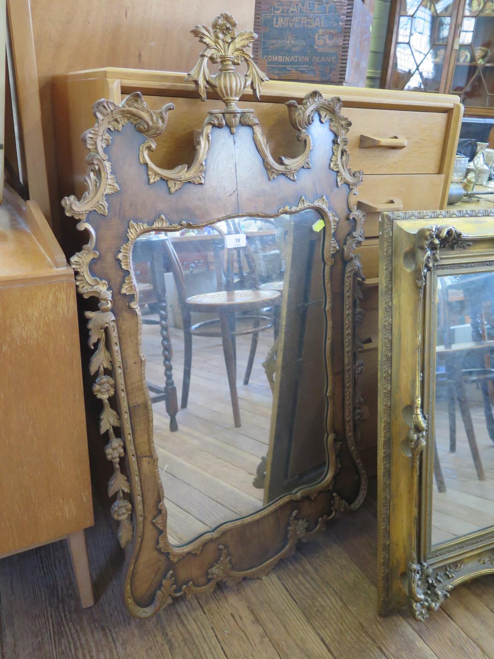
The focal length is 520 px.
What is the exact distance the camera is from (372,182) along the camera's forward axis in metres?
1.36

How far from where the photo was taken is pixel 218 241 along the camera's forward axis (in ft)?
3.56

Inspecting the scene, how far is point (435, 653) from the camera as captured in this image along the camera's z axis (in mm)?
1101

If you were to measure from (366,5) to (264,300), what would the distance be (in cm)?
194

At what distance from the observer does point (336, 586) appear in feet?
4.17

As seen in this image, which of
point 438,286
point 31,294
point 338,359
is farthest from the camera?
point 338,359

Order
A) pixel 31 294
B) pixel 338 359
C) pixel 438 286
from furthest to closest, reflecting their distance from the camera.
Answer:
pixel 338 359
pixel 438 286
pixel 31 294

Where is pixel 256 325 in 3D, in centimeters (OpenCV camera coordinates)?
(2, -1, 119)

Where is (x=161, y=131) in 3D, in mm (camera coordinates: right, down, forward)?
(-157, -363, 949)

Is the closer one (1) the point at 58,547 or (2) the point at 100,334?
(2) the point at 100,334

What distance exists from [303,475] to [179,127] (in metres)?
0.89

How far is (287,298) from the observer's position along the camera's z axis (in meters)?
1.22

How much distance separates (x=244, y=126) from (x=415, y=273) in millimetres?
452

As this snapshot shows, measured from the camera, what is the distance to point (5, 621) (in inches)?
46.1

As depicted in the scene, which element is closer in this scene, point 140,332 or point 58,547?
point 140,332

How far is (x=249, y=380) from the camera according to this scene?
1213 mm

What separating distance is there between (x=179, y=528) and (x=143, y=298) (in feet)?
1.72

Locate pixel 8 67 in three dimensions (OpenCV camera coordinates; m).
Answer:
(-0.53, -0.58, 1.15)

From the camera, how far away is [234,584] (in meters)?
1.26

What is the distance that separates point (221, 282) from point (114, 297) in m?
0.24

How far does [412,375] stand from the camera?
1068 mm

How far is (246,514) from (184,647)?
304 mm
